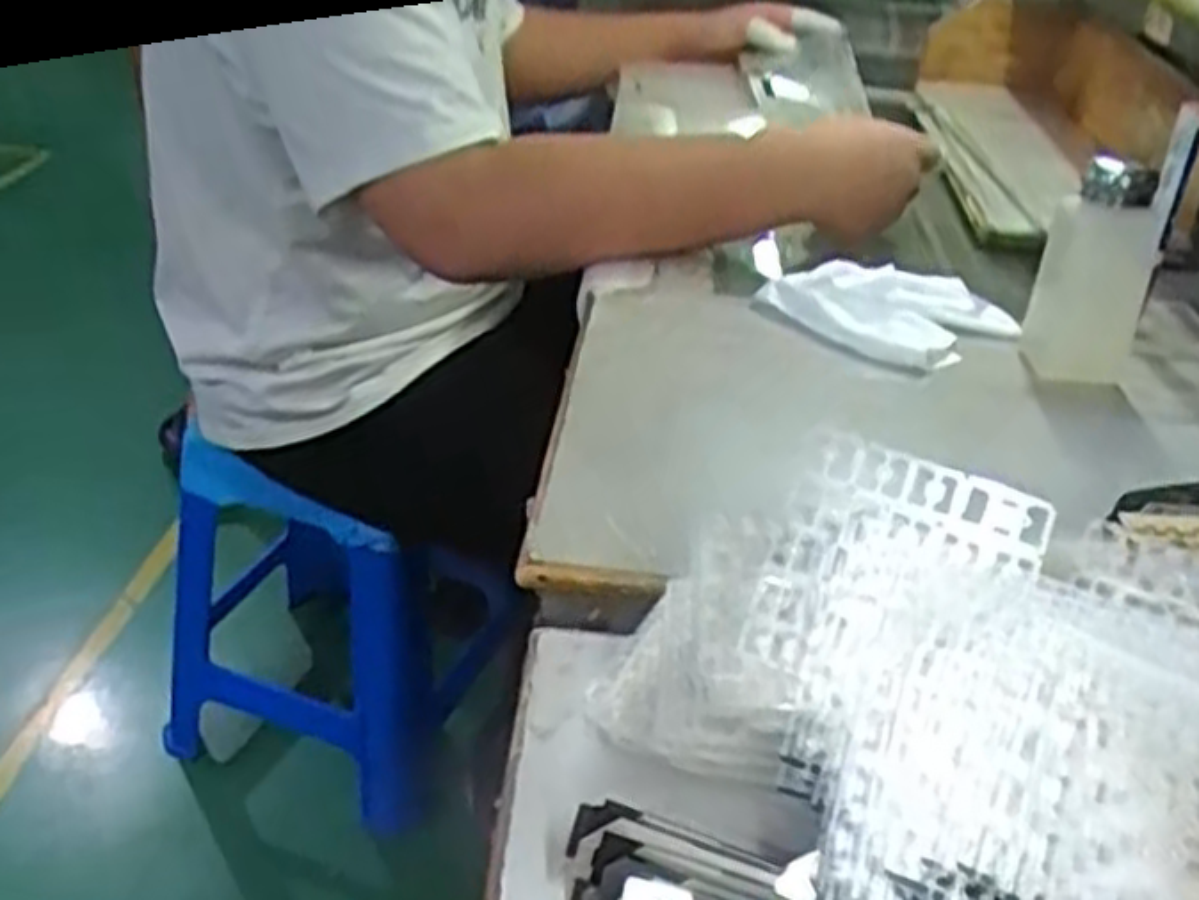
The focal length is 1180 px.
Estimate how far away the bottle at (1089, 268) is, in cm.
72.0
